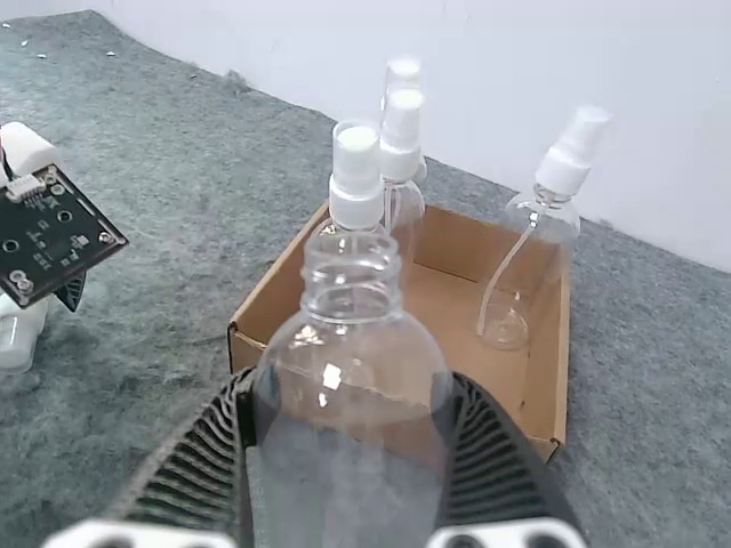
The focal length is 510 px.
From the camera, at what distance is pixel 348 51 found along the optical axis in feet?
1.701

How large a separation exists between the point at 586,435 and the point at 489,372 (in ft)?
0.217

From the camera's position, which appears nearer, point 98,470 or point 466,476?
point 466,476

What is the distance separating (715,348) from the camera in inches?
15.41

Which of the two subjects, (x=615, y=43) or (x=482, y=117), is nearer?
(x=615, y=43)

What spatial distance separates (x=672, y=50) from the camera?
0.393 metres

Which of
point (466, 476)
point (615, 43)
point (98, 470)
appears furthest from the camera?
point (615, 43)

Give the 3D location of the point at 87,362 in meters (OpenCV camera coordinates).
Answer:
(-0.165, 0.050, 0.295)

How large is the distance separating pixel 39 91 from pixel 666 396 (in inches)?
25.02

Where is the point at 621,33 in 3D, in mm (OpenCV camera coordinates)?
(191, -188, 402)

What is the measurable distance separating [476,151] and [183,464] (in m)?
0.470

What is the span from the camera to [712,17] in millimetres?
370

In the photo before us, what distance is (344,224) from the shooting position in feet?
0.719

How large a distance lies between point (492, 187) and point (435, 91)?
0.109 m

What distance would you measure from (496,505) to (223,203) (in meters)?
0.389

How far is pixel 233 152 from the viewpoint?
1.639ft

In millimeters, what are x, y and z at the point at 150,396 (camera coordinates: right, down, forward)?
(-124, 67, 284)

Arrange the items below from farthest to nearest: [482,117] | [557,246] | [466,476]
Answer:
[482,117]
[557,246]
[466,476]

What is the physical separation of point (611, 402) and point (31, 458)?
32.8 cm

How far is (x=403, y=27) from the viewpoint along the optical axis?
0.479 meters

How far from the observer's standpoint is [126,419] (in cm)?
27.1

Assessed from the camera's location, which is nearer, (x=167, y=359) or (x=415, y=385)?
(x=415, y=385)

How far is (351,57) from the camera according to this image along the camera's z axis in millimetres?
520
